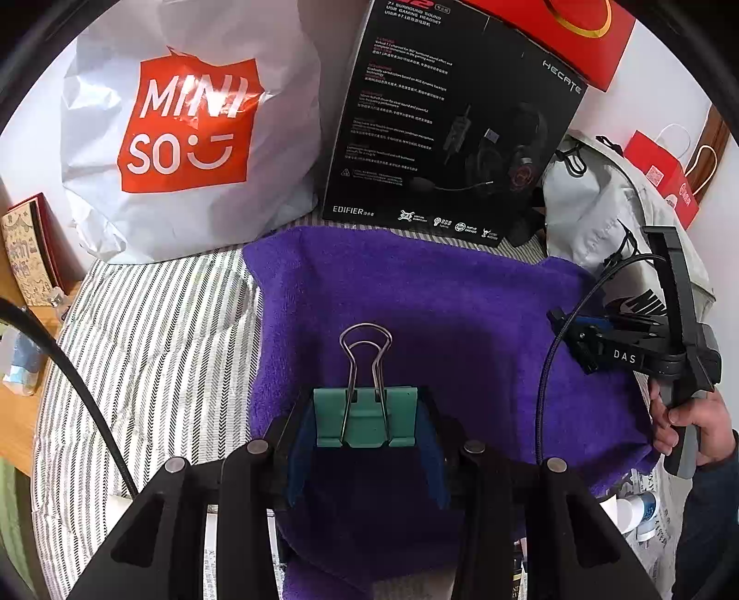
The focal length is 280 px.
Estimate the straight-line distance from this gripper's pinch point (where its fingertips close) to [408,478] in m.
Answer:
0.058

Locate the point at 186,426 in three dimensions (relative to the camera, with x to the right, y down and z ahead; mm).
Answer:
(-102, 60, 131)

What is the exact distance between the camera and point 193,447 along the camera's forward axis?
0.125 meters

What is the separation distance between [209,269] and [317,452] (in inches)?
6.25

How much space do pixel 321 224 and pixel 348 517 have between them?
0.775 feet

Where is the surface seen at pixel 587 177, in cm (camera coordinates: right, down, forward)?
(26.0, -16.8, 22.3)

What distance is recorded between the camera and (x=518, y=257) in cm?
31.6

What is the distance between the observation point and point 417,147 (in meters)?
0.203

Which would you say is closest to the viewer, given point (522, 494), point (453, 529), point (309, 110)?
point (522, 494)

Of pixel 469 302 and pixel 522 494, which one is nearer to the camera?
pixel 522 494

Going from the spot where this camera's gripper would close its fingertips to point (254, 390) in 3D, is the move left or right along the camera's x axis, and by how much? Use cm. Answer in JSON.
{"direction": "left", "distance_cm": 5.2}

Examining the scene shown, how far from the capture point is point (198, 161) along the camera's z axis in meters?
0.118

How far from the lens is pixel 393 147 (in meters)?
0.202

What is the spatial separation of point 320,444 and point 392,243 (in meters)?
0.149

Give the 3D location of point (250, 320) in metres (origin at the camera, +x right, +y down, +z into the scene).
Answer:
(-0.078, 0.000, 0.182)

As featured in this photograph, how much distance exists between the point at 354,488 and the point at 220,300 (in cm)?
15.1

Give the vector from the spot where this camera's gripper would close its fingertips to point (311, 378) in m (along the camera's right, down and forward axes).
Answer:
(-0.029, -0.003, 0.024)

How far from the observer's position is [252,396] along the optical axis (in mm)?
122

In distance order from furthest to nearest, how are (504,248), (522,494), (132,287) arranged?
(504,248) > (132,287) > (522,494)

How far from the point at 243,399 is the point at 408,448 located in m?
0.099

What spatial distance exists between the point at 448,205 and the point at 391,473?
0.238 m

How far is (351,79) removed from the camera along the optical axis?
150 millimetres

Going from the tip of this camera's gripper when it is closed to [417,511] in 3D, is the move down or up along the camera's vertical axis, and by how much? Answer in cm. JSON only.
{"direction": "down", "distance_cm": 6.8}

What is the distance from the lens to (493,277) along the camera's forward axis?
0.232 m

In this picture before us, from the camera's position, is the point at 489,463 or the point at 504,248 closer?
the point at 489,463

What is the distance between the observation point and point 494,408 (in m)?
0.175

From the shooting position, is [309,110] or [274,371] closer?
[274,371]
